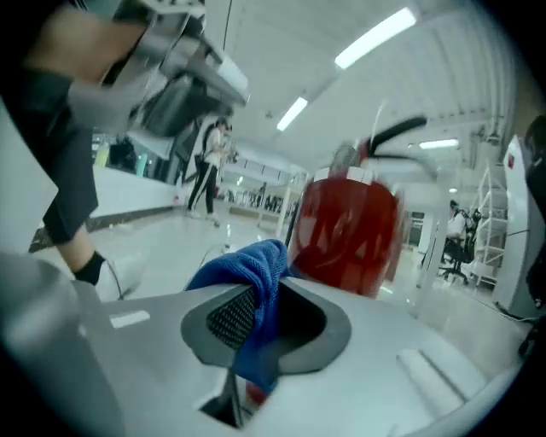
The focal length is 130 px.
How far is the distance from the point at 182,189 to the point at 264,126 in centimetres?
308.2

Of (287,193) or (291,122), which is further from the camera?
(291,122)

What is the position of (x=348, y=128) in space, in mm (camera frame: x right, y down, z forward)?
(1989, -2193, 2643)

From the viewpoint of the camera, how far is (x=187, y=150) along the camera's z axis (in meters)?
2.44

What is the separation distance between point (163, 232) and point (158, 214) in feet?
2.43

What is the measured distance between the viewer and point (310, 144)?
393.2 cm

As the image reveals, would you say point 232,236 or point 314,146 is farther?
point 314,146

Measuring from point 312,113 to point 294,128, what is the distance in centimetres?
83.5

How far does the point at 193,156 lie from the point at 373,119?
4146 millimetres

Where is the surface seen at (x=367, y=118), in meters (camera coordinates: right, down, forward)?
(2.147, -2.136, 2.065)

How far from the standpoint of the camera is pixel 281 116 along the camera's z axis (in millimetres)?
2917

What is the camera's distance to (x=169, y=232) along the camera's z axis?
3.114 ft

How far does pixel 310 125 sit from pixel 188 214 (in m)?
3.58

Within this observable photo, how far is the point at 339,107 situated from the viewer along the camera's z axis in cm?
211.9

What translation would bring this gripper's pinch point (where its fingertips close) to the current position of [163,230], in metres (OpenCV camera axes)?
(-0.936, 0.093, 0.833)

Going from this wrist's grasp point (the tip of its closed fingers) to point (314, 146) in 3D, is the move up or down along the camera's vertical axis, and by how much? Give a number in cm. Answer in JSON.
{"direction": "up", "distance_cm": 236.2}

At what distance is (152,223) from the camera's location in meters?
1.01

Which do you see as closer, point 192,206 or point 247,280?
point 247,280

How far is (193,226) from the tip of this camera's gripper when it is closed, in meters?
1.52

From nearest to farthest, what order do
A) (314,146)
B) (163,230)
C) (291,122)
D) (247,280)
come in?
1. (247,280)
2. (163,230)
3. (291,122)
4. (314,146)

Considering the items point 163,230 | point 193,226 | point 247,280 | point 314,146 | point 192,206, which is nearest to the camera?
point 247,280

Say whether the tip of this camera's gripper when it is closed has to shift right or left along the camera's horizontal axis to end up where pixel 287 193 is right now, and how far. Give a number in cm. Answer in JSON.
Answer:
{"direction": "right", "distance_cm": 22.0}

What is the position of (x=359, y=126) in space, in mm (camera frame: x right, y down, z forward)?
(2176, -2142, 2425)

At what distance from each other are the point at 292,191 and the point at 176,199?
1736mm

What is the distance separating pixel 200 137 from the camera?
2.53 m

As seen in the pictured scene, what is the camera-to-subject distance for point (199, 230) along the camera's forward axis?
4.115 feet

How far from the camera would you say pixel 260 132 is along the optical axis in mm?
3906
